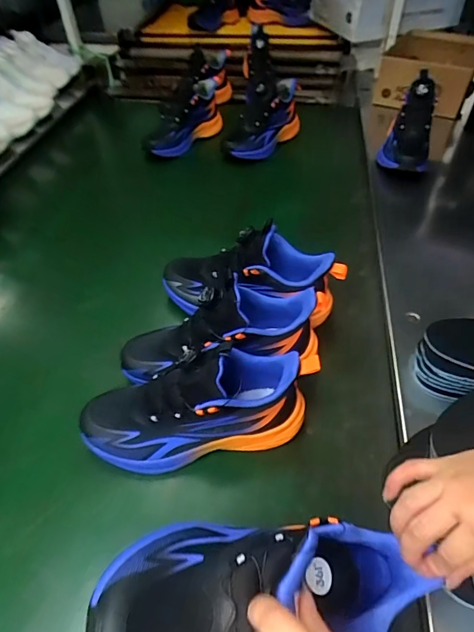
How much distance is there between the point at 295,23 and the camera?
163.6cm

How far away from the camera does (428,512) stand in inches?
11.44

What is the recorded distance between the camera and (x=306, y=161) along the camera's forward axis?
111.7 cm

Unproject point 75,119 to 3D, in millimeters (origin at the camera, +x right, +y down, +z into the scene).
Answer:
(-522, -634, 1298)

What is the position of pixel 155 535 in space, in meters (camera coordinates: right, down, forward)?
(-0.059, 0.159, 0.291)

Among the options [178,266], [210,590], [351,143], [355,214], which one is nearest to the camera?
[210,590]

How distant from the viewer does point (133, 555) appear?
0.273m

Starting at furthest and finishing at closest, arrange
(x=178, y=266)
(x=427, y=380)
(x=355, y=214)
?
(x=355, y=214) > (x=178, y=266) > (x=427, y=380)

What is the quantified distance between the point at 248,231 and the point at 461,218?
962mm

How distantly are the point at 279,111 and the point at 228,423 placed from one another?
838 millimetres

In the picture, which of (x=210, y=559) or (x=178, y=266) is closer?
(x=210, y=559)

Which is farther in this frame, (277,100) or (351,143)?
(351,143)

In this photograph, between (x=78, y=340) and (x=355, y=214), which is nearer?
(x=78, y=340)

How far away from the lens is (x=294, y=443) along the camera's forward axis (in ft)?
1.525

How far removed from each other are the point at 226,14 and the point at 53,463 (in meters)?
1.976

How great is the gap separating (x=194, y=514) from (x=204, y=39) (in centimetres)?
180.4

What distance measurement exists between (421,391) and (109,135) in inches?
52.66

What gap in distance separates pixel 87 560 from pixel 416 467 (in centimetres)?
32.1

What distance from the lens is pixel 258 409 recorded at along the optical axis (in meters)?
0.406

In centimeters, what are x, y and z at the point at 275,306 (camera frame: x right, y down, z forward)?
(4.7, -1.2, 50.0)

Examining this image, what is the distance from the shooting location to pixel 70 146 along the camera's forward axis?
1.242 meters

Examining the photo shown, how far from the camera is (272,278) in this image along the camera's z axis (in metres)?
0.518

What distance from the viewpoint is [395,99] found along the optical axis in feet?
3.526
